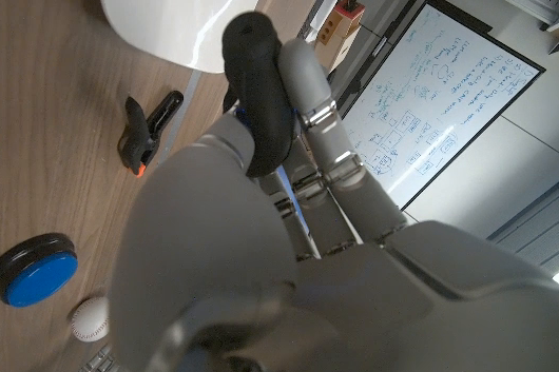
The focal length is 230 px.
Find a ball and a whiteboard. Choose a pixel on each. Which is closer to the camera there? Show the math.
Ball: at (91, 315), depth ~ 42.5 cm
Whiteboard: at (449, 78), depth ~ 154.0 cm
Depths: 42.5 < 154.0
Closer: ball
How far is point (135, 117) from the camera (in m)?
0.239
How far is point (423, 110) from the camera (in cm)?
163.4
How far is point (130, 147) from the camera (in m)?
0.275
